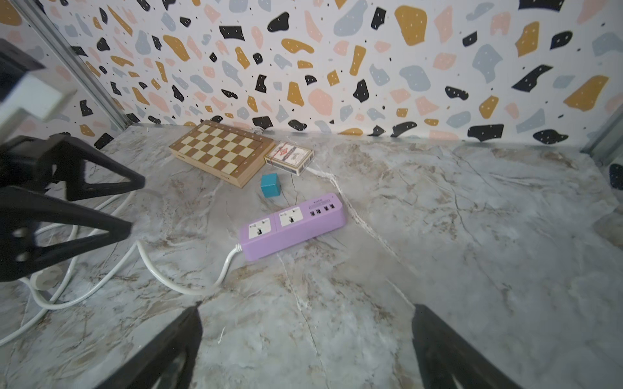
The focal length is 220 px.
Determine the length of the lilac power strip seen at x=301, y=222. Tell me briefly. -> The real-world length of the lilac power strip seen at x=301, y=222 comes to approximately 15.3 cm.
